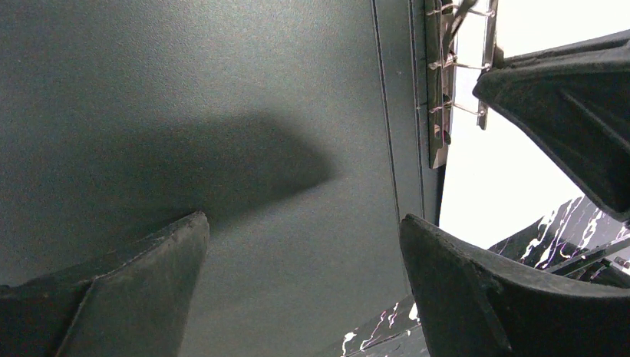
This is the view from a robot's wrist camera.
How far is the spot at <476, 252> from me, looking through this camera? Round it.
Somewhere near 10 centimetres.
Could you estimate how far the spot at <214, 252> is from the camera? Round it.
I'd say 16 centimetres.
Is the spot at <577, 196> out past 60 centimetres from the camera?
nope
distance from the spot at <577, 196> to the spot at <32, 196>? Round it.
The distance is about 41 centimetres.
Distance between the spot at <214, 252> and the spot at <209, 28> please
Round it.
Roughly 10 centimetres in a straight line.
